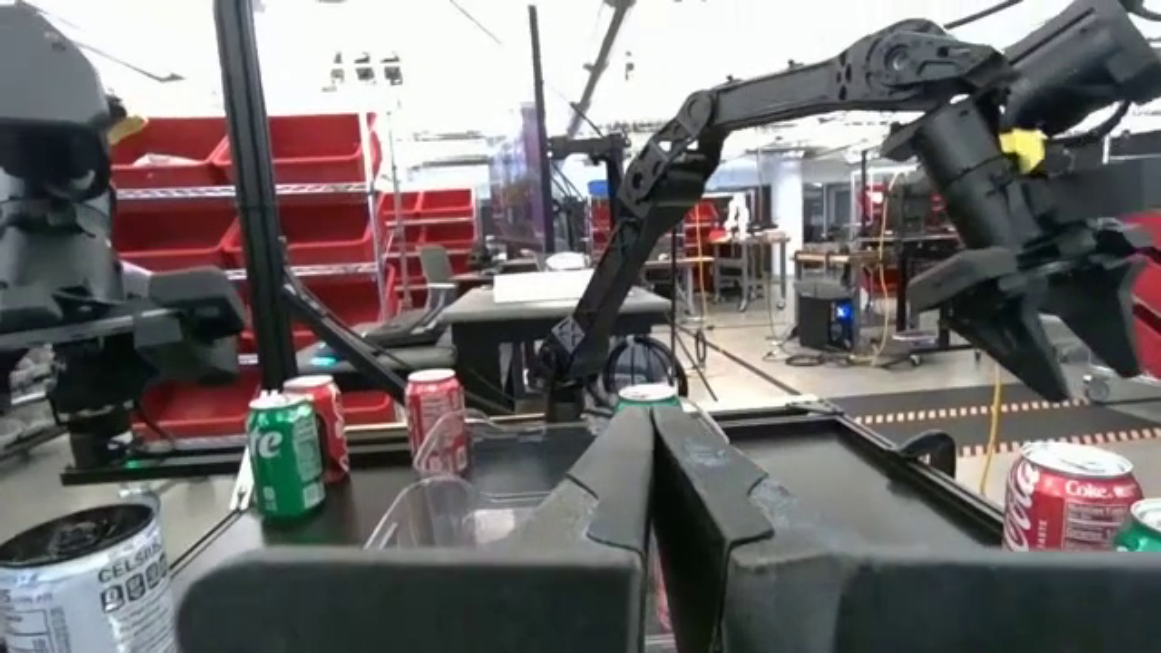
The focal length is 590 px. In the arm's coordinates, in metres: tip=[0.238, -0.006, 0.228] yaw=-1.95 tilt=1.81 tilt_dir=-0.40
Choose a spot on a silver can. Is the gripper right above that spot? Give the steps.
Silver can: at (86, 599)
Spot straight below the gripper: below the picture
Offset right in the picture: about -0.228 m
Offset up in the picture: about 0.123 m
Picture right, in the arm's axes = (cos(yaw), sin(yaw)) = (cos(-1.95), sin(-1.95)) = (-0.370, -0.929)
Picture up, in the arm's axes = (-sin(yaw), cos(yaw)) = (0.929, -0.370)
Move = offset right * picture right + offset up * picture up = -0.228 * (-0.370, -0.929) + 0.123 * (0.929, -0.370) = (0.199, 0.166) m
Goal = tip + move = (0.238, -0.006) + (0.199, 0.166) = (0.437, 0.160) m
Distance to move = sqrt(0.199^2 + 0.166^2) = 0.259 m
Lined up (within 0.02 m)? 0.259 >= 0.02, so no
